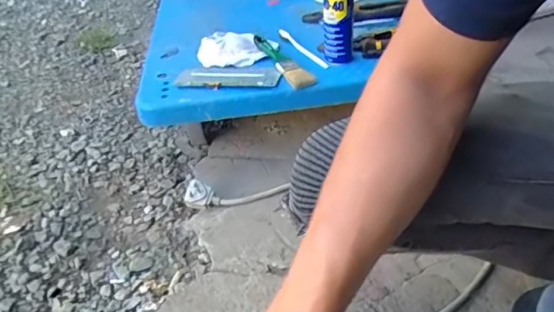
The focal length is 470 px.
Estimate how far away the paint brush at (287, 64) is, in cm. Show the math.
Opposite edges: (253, 37), (315, 83)
Physical size across the view ≈ 14.0 cm
Size in pixels = sqrt((315 - 253)^2 + (83 - 37)^2) = 77 px
Distance from the camera = focal length * physical size / size in pixels = 470 * 14.0 / 77 = 85.5 cm
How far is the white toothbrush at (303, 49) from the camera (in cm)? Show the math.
Opposite edges: (278, 30), (327, 68)
Physical size across the view ≈ 11.8 cm
Size in pixels = sqrt((327 - 278)^2 + (68 - 30)^2) = 62 px
Distance from the camera = focal length * physical size / size in pixels = 470 * 11.8 / 62 = 89.5 cm
